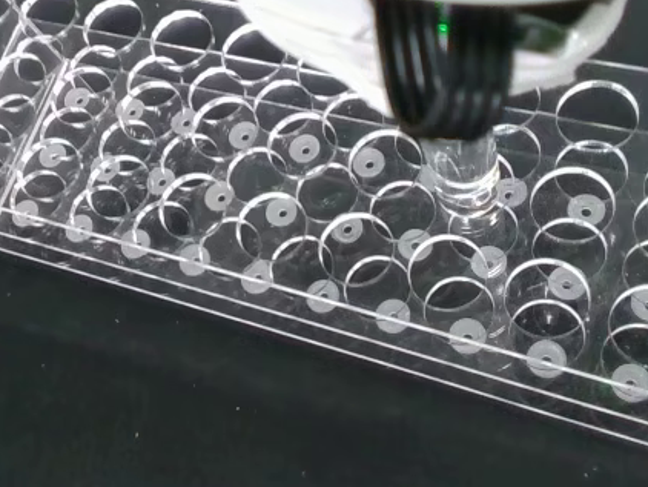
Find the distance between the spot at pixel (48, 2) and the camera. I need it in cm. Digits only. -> 30.4
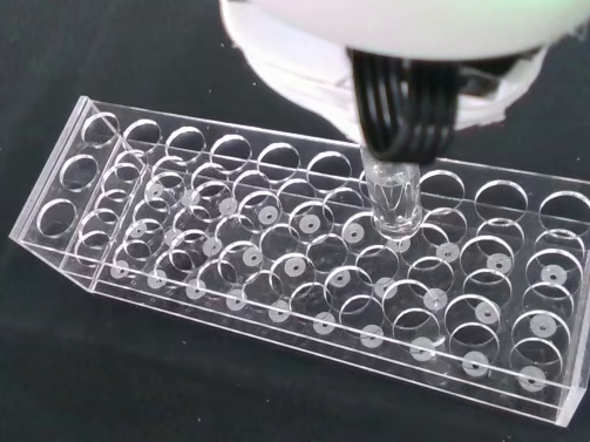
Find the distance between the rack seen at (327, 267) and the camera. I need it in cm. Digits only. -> 33.3
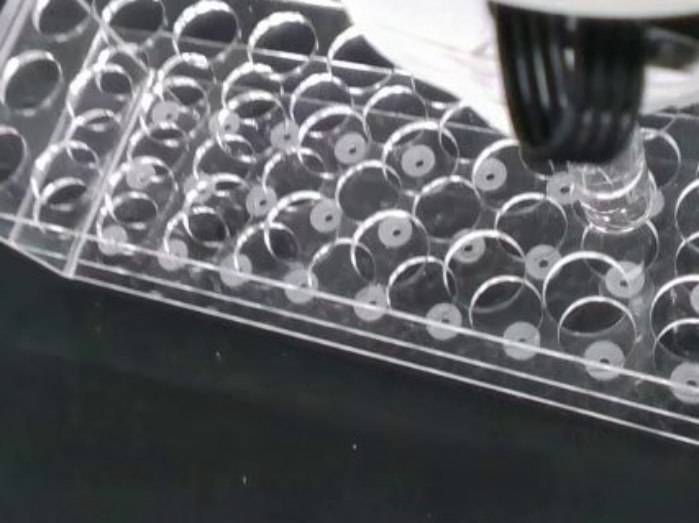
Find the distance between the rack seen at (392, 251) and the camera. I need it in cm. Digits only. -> 28.7
